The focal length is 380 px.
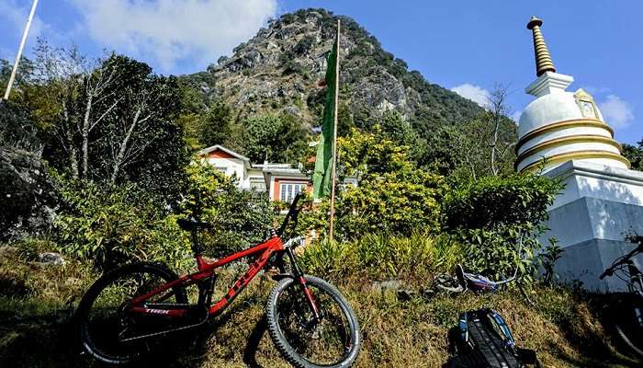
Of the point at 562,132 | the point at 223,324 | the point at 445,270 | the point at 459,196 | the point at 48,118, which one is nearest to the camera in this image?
the point at 223,324

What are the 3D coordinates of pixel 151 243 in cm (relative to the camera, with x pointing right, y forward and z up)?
(-322, 714, -112)

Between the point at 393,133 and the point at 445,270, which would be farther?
the point at 393,133

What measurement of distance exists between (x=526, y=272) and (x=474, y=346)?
8.85 ft

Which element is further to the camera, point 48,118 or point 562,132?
point 48,118

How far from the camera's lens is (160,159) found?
723 inches

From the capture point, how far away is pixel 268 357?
3967 millimetres

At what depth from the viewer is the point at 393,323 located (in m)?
4.39

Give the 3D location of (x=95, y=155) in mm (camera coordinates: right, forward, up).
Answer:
(-9721, 16234, 1242)

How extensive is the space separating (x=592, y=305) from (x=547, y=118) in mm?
6738

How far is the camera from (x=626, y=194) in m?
8.06

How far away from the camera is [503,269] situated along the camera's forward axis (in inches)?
233

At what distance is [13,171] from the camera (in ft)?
24.7

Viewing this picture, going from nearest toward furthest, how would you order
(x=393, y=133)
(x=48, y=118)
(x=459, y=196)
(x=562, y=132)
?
(x=459, y=196), (x=562, y=132), (x=48, y=118), (x=393, y=133)

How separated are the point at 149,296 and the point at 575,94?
12.0 meters

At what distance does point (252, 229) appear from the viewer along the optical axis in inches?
701

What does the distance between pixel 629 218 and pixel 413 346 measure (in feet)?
20.9

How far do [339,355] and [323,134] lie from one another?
178 inches

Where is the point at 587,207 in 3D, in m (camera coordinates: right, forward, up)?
(5.25, 7.47, -0.46)

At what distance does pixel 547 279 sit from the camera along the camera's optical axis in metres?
5.98

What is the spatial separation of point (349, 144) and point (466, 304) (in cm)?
1497

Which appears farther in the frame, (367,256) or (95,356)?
(367,256)

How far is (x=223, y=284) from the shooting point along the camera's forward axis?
5699mm
